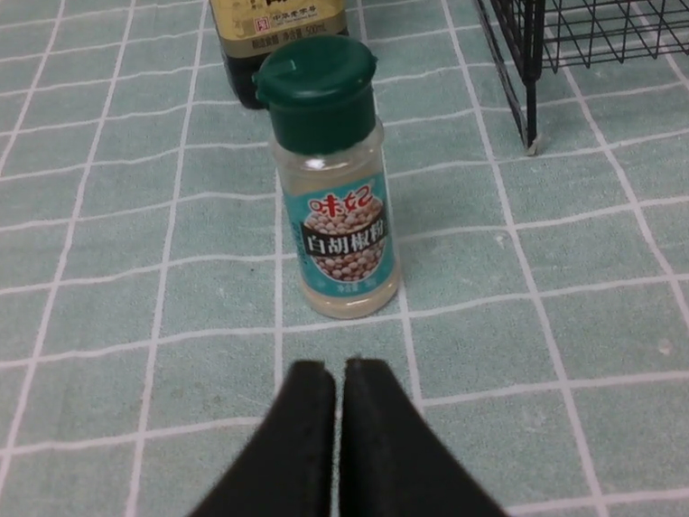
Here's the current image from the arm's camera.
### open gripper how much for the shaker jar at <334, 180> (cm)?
3.5 centimeters

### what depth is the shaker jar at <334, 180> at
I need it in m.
0.267 meters or so.

